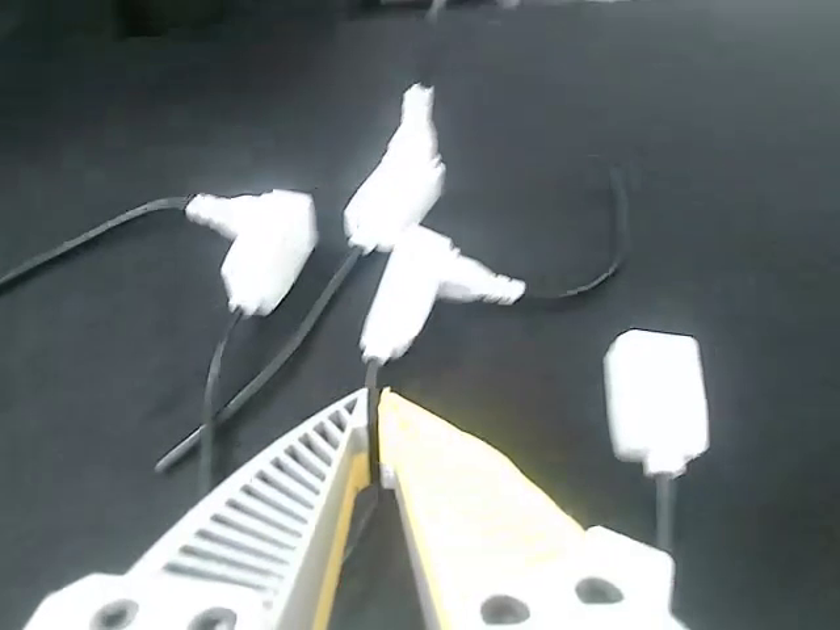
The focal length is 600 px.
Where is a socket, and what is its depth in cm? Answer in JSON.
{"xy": [656, 393], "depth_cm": 23.1}
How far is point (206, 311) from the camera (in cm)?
26.4
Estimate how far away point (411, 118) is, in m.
0.284
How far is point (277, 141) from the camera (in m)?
0.334
